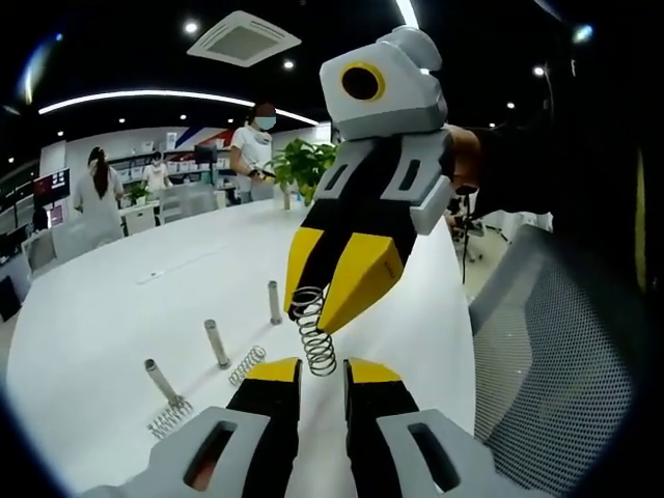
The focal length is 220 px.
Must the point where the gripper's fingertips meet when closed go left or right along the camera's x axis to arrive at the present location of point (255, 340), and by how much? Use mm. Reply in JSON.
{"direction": "left", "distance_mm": 88}

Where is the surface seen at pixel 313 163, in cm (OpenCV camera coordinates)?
(-5.1, -35.2, 75.9)

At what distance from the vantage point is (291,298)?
0.343 feet

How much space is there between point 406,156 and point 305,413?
0.205 meters

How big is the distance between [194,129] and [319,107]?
3381mm

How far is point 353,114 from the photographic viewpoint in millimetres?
120

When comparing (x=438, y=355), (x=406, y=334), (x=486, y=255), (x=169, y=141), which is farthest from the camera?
(x=169, y=141)

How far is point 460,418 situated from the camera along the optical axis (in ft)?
0.428

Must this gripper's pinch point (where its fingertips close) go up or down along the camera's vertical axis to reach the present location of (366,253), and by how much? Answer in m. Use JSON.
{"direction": "up", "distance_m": 0.061}

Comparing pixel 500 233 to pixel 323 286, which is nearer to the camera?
pixel 323 286

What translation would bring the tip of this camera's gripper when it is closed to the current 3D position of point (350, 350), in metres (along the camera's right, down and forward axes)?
(0.021, 0.043, 0.114)

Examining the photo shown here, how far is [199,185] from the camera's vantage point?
2.309 meters

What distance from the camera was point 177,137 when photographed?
401.2 centimetres

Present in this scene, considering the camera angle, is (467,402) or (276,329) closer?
(467,402)

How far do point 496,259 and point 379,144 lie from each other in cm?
365.2

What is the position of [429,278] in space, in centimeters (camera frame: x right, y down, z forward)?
(19.6, 3.9, 39.3)

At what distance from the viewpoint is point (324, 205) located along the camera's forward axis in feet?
0.408

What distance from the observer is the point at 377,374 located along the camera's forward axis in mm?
89

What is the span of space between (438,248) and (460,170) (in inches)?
18.40

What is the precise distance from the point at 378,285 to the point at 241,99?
538.1 cm

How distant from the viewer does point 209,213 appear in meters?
1.062

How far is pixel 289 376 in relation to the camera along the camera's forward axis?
8.4 centimetres

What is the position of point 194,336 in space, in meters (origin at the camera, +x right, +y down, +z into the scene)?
(-0.168, 0.098, 0.228)

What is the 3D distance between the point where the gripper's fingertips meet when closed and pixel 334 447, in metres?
0.086

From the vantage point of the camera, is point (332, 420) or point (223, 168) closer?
point (332, 420)

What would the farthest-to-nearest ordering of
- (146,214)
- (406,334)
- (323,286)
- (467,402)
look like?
(146,214), (406,334), (467,402), (323,286)

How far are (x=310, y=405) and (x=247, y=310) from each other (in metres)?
0.173
